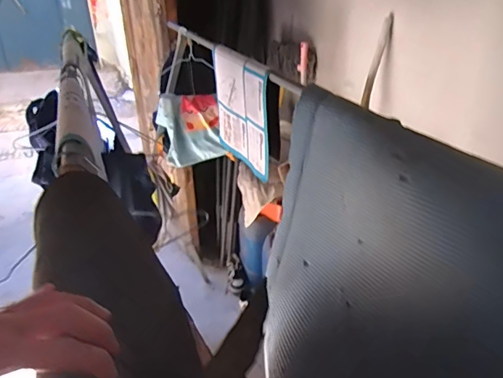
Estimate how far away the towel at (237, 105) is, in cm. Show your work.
Endpoints: (218, 45), (266, 181)
Actual size: about 41.9 cm
Size in the image = sqrt((266 - 218)^2 + (181 - 45)^2) = 144 px
Focal length: about 440 px
Depth = focal length * actual size / size in the image = 440 * 41.9 / 144 = 128.0 cm
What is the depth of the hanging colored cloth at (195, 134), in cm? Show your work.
Endpoints: (166, 93), (183, 167)
Actual size: about 29.2 cm
Size in the image = sqrt((183 - 166)^2 + (167 - 93)^2) = 76 px
Depth = focal length * actual size / size in the image = 440 * 29.2 / 76 = 169.1 cm
